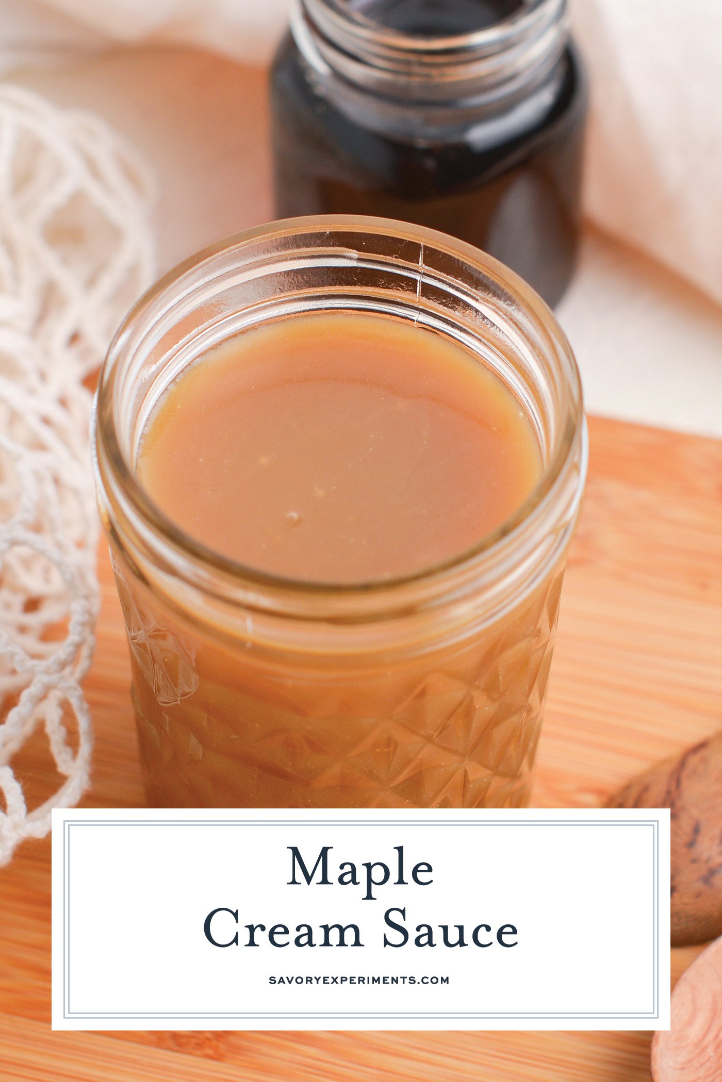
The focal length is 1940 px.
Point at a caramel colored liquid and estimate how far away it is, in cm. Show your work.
Position in the image: (338, 515)
Endpoints: (338, 316), (338, 805)
Apparent span = 805 - 316 = 489 px
Physical span ≈ 7.3 cm
Distance from the camera = focal length · physical span / apparent span = 1940 · 7.3 / 489 = 29.0 cm
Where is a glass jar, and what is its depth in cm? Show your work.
Position in the image: (338, 645)
Endpoints: (338, 805), (342, 217)
Apparent span = √((342 - 338)² + (805 - 217)²) = 588 px
Physical span ≈ 8.8 cm
Distance from the camera = focal length · physical span / apparent span = 1940 · 8.8 / 588 = 29.0 cm
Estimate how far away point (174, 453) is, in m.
0.291
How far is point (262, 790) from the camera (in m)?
0.303
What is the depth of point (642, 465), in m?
0.376
